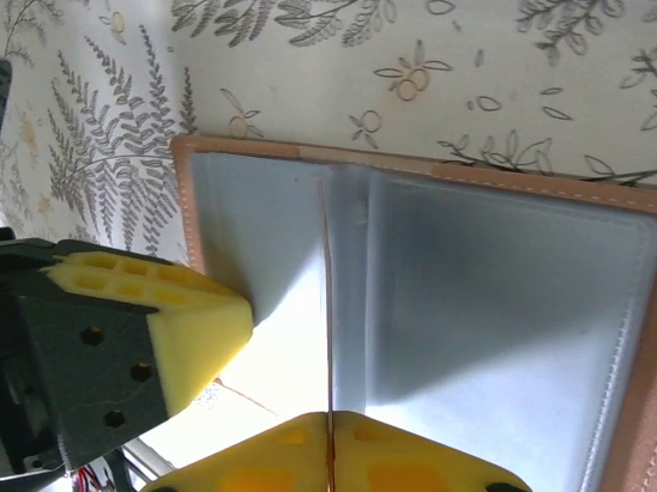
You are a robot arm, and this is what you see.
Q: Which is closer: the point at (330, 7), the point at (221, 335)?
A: the point at (330, 7)
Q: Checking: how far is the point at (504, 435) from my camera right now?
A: 11.9 cm
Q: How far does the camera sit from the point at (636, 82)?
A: 8.4 cm
